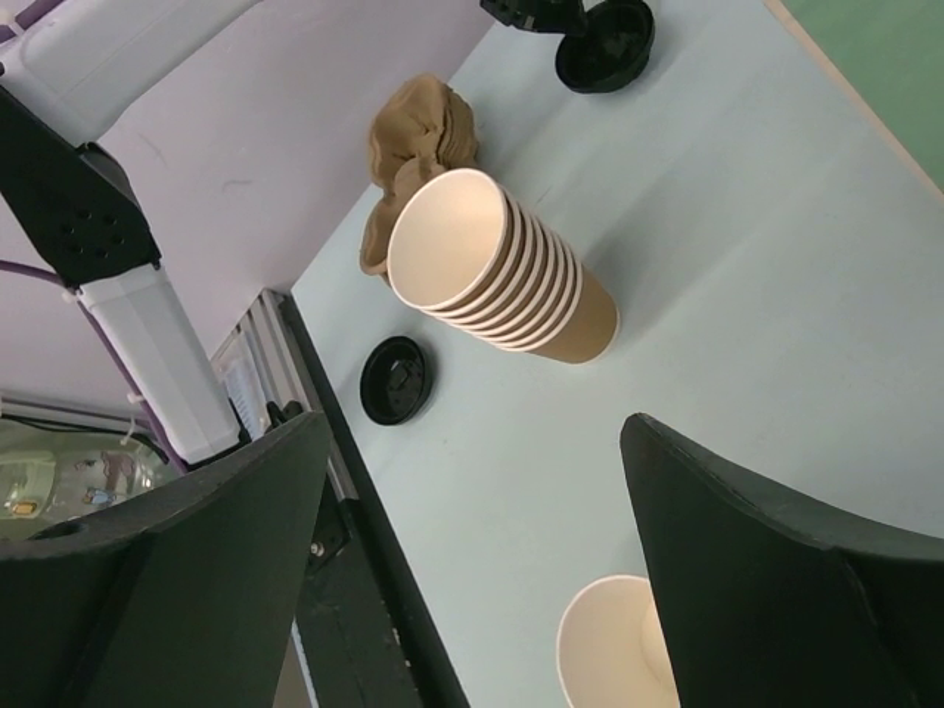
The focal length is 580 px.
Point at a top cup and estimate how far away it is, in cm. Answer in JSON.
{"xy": [450, 232], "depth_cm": 38.0}
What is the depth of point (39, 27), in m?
0.314
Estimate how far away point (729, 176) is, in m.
0.432
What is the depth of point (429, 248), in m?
0.376
